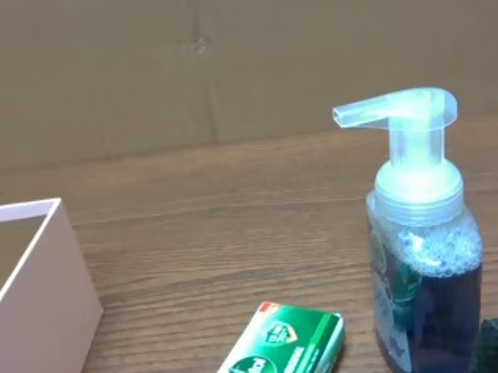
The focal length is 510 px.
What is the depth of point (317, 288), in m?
0.376
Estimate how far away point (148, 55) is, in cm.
60.0
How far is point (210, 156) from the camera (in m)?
0.615
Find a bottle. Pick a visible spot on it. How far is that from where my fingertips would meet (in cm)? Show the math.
Where the fingertips would meet: at (221, 349), depth ≈ 9.5 cm
Bottle: at (424, 232), depth ≈ 23.5 cm
Forward = object depth - fingertip depth = 23.5 - 9.5 = 14.0 cm
Right of the fingertips ≈ 9.3 cm
Down from the fingertips ≈ -0.2 cm
Distance = √(forward² + right² + down²) = √(14.0² + 9.3² + (-0.2)²) = 16.8 cm
